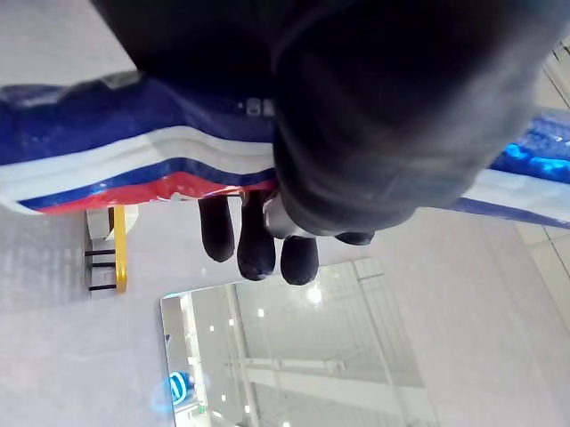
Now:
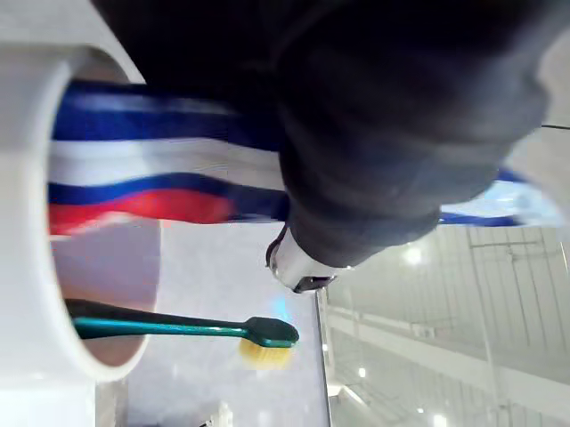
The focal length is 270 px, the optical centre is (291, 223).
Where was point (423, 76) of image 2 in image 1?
on the gripper
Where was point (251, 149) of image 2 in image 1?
moved
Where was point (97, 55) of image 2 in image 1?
out of view
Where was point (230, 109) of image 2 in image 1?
moved
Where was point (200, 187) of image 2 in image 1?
moved
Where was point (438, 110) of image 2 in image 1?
on the gripper
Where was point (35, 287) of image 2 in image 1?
out of view
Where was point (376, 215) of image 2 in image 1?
on the gripper
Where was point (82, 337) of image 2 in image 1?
out of view
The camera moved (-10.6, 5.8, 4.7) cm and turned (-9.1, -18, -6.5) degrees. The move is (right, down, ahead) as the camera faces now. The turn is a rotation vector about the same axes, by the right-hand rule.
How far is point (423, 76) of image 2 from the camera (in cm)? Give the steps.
Same point in image 1: it moves with the camera, so can't triangulate
Depth ≈ 4.5 cm
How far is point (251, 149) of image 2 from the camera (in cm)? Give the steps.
Same point in image 1: it moved, so can't triangulate
Depth ≈ 8.5 cm
